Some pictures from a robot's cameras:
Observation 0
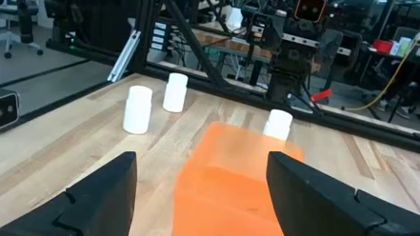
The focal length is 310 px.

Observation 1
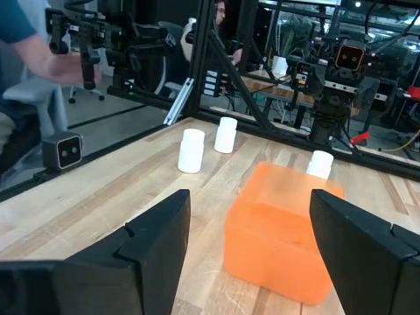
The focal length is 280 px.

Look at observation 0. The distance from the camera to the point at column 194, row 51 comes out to 76.4 cm.
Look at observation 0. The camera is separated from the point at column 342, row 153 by 61.8 cm.
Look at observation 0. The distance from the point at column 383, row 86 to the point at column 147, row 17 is 338.9 cm.
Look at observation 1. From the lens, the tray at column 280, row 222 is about 40.9 cm away.
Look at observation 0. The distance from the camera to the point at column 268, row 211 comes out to 39.2 cm.
